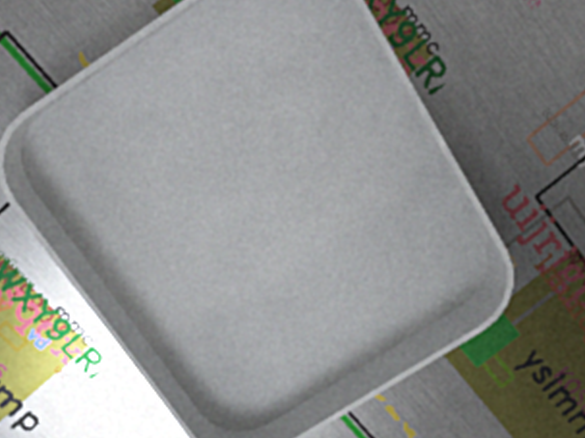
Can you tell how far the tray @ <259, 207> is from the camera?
12.9in
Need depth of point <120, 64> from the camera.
12.3in
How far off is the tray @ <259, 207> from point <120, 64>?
2.8in
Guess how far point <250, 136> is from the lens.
12.6in
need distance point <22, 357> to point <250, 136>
5.0in
